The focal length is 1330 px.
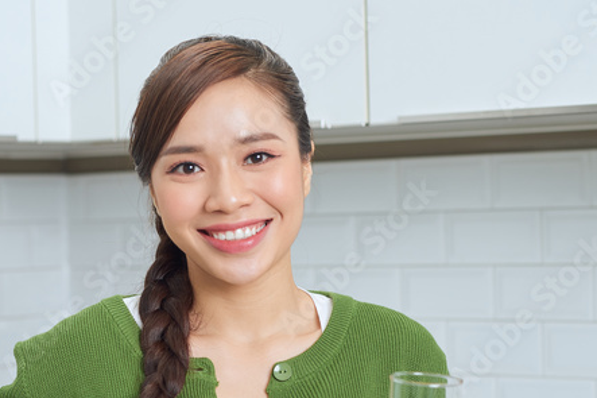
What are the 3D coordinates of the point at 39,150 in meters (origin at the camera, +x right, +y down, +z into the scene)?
(-0.46, -0.09, 2.36)

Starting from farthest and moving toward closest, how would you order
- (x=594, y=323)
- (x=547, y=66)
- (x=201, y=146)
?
1. (x=594, y=323)
2. (x=547, y=66)
3. (x=201, y=146)

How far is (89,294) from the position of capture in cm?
275

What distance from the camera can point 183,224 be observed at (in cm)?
137

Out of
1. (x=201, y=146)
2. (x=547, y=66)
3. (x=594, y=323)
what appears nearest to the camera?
(x=201, y=146)

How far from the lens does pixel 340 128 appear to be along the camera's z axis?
1.97 metres

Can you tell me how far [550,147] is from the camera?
2.21 meters

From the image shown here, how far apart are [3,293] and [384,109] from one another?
105 centimetres

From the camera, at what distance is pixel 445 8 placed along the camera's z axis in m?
1.89

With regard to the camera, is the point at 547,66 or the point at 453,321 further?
the point at 453,321

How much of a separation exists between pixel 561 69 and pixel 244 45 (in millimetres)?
559

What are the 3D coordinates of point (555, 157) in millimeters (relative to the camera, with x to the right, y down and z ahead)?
(414, -66, 2201)

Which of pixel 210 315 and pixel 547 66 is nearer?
pixel 210 315

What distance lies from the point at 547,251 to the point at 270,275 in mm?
879

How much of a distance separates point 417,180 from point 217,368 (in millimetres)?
981

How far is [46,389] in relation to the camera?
140 centimetres

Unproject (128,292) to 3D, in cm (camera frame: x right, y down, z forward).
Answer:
(-35, 19, 270)

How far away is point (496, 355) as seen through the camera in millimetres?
2257

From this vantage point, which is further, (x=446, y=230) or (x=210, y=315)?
(x=446, y=230)

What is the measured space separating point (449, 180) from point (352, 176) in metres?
0.19

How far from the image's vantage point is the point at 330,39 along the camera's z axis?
1.97 m

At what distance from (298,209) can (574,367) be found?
934 mm

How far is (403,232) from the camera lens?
235 centimetres
